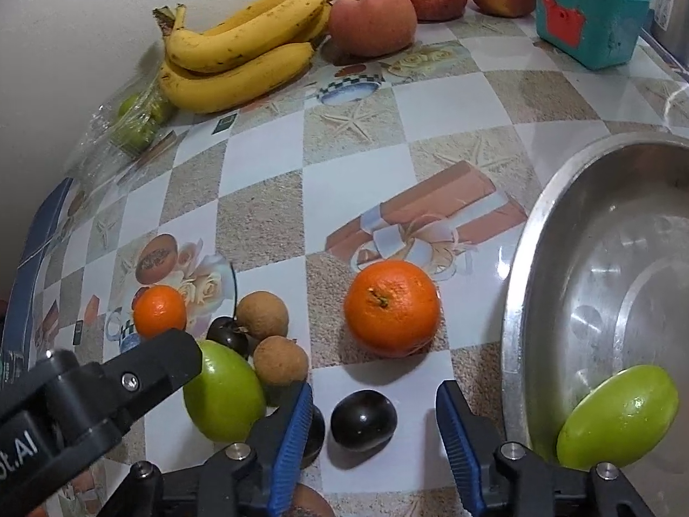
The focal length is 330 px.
grip width for the orange fruit near [392, 309] = 38 mm
the steel bowl depth from viewpoint = 127 mm
